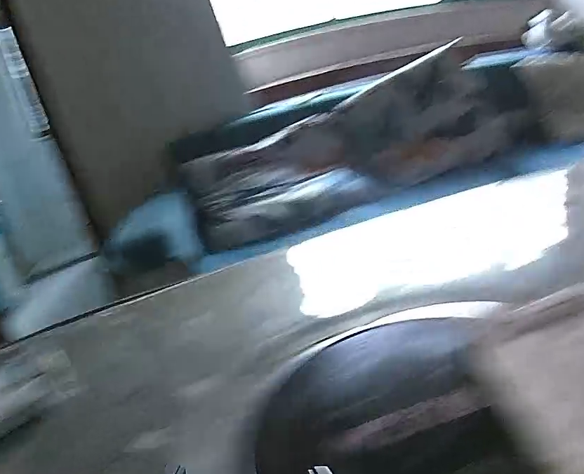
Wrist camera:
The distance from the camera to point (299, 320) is 43.1 cm.
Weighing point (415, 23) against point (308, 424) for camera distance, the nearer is point (308, 424).
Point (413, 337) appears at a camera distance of 35.9 cm.
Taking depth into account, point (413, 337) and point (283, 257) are 24.2 cm apart.
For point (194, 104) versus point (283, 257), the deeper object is point (194, 104).
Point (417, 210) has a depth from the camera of 60.9 cm.
